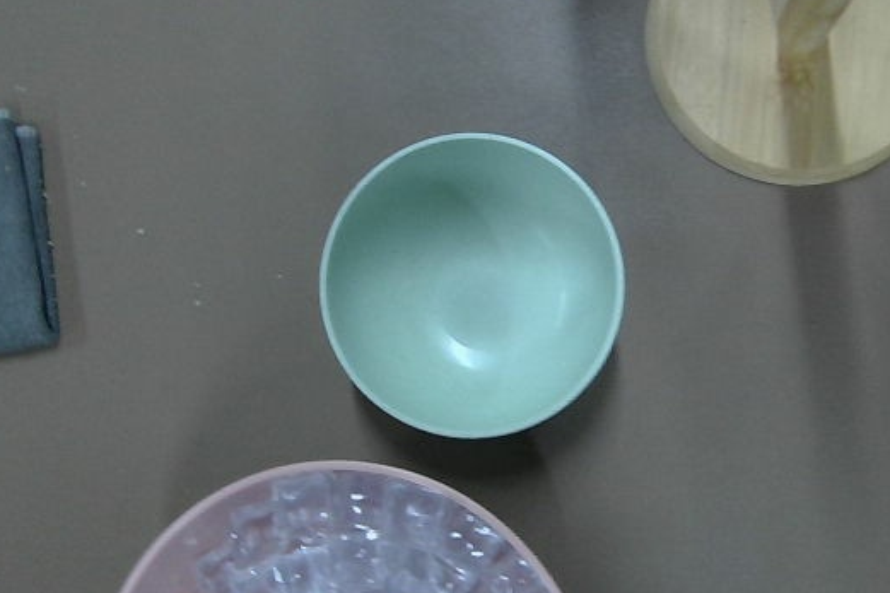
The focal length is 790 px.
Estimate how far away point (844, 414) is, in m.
0.387
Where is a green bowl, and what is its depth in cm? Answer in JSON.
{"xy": [474, 262], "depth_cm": 40.2}
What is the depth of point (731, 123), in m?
0.391
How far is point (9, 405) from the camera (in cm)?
42.2
